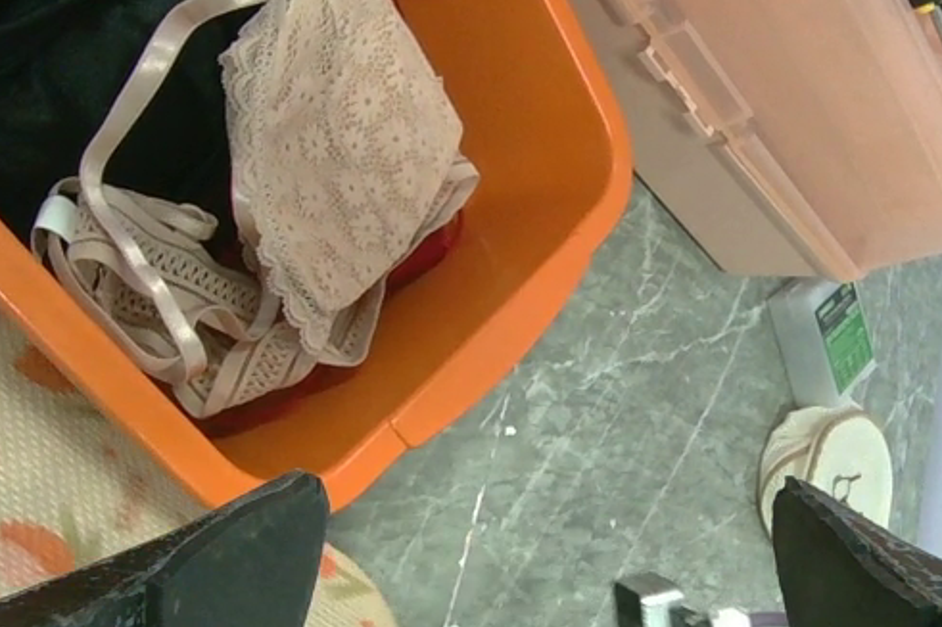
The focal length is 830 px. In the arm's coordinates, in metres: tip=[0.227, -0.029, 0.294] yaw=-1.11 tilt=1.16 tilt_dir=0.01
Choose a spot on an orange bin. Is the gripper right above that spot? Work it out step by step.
Orange bin: at (536, 215)
Where the gripper would land: (185, 474)
Offset right in the image ≈ 0.180 m
Offset up in the image ≈ 0.135 m
Image right, in the arm's axes = (cos(yaw), sin(yaw)) = (cos(-1.11), sin(-1.11)) = (0.445, -0.896)
Image up, in the arm's axes = (-sin(yaw), cos(yaw)) = (0.896, 0.445)
Move = offset right × image right + offset up × image up = 0.180 × (0.445, -0.896) + 0.135 × (0.896, 0.445) = (0.201, -0.101) m
Target = tip + move = (0.227, -0.029) + (0.201, -0.101) = (0.428, -0.130) m
Distance to move = √(0.201² + (-0.101)²) = 0.225 m
Lined up (within 0.02 m)? 0.225 ≥ 0.02, so no
